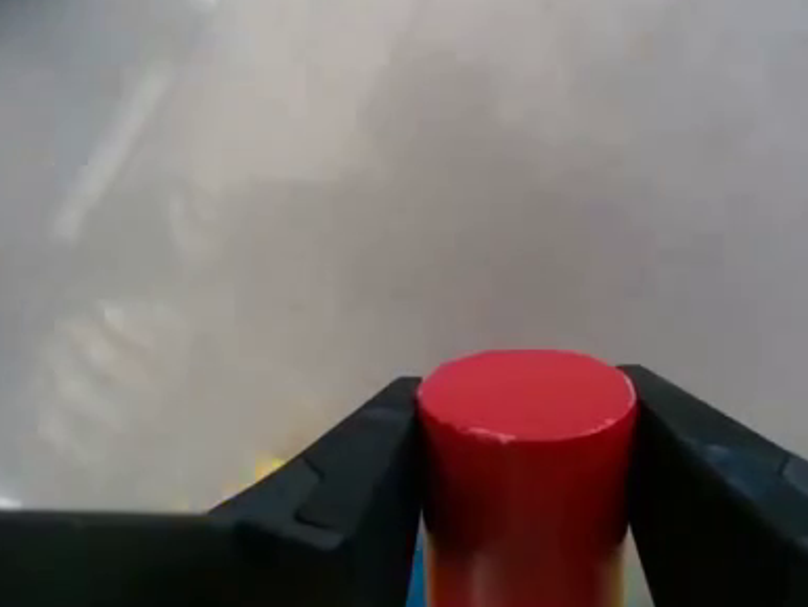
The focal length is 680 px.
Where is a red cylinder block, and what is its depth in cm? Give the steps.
Position in the image: (528, 409)
Edges: (428, 500), (624, 500)
Size in the image = 624 - 428 = 196 px
Physical size: about 2.4 cm
Distance = focal length * physical size / size in the image = 680 * 2.4 / 196 = 8.3 cm
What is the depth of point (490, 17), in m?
0.149
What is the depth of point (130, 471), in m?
0.176
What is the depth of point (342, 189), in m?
0.158
